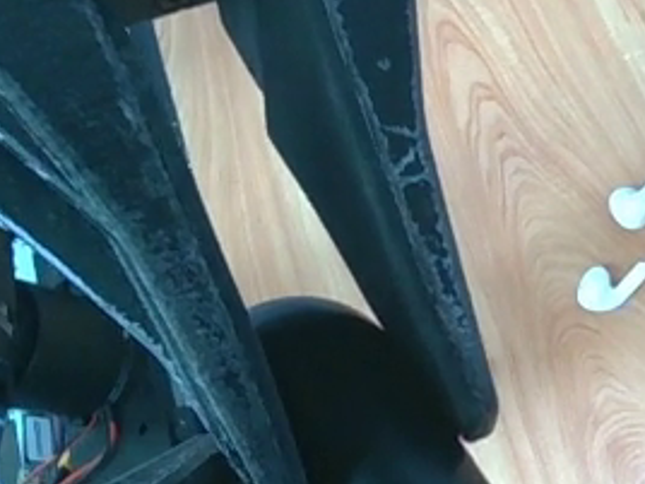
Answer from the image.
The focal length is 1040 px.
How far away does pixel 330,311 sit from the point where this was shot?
141 mm
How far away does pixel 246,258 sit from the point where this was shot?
548 mm
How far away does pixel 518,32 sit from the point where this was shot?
473 mm
